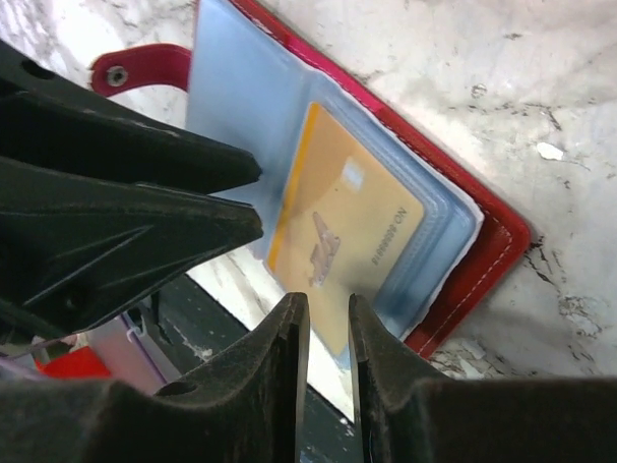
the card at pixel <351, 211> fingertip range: 32 millimetres
